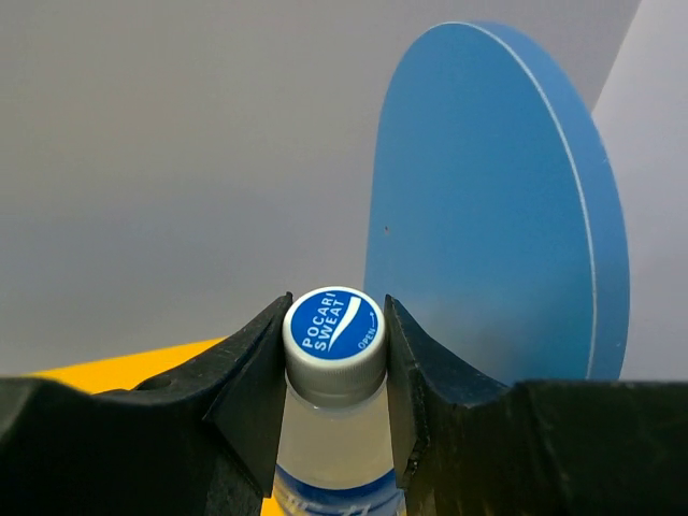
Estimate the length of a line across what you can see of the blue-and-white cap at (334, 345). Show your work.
True span ≈ 3.5 cm
Edges: (334, 286), (334, 407)
Span in the image = 407 − 286 = 121 px
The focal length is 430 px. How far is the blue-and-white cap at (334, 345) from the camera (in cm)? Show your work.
Depth = focal length × true span / span in the image = 430 × 3.5 / 121 = 12.4 cm
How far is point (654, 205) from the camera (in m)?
0.45
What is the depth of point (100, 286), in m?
0.48
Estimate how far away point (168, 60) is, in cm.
34.3
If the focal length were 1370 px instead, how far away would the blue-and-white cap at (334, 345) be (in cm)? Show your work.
Depth = focal length × true span / span in the image = 1370 × 3.5 / 121 = 39.6 cm
